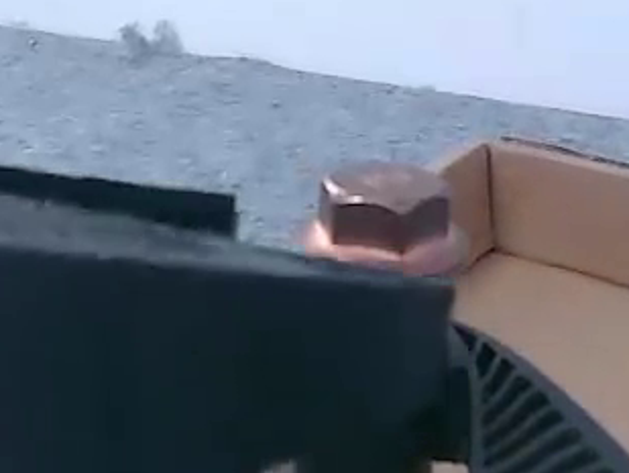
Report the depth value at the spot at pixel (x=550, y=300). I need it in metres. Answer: roughly 0.29 m
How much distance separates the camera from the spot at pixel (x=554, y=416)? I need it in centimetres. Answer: roughly 10 cm
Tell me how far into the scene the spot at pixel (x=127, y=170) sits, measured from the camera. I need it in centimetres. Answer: roughly 39 cm
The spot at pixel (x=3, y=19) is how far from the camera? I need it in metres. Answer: roughly 0.57 m
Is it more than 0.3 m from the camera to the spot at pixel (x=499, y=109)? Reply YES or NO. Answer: YES
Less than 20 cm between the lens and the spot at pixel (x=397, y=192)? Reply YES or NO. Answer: YES
